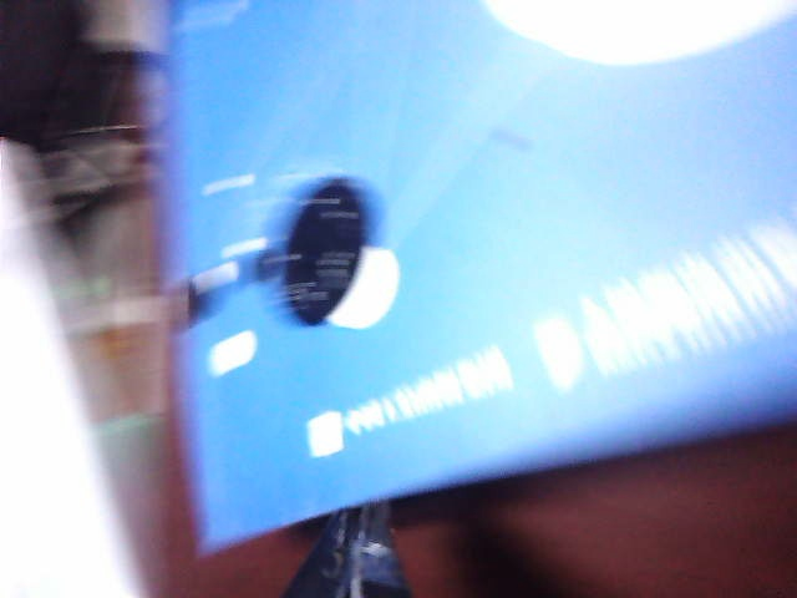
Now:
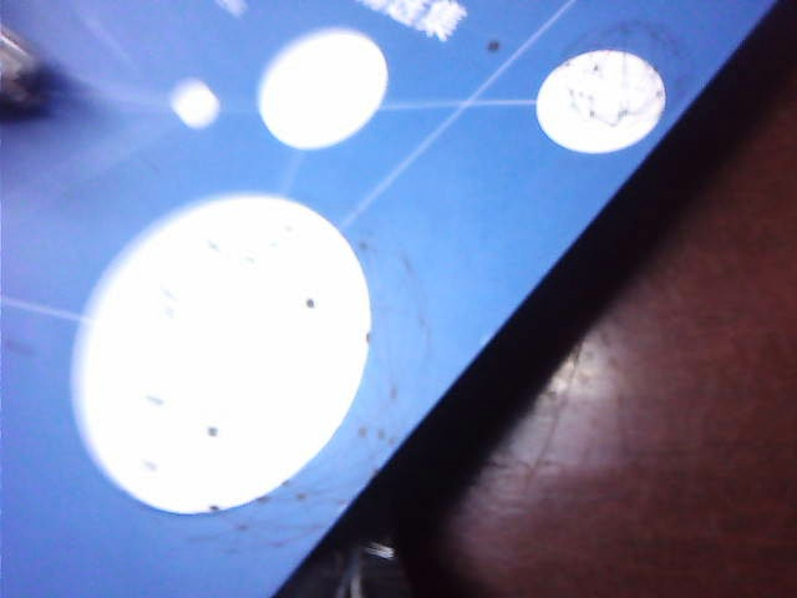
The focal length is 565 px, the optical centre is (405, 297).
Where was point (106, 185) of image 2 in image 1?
out of view
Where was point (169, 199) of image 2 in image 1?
out of view
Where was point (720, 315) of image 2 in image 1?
out of view
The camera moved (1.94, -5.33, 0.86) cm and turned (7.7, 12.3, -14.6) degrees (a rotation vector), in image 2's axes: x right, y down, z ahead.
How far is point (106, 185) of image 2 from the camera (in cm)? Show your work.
Match in image 1: out of view, so can't triangulate
Depth: about 12.8 cm
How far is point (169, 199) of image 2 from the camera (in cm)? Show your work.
Match in image 1: out of view, so can't triangulate
Depth: about 12.2 cm
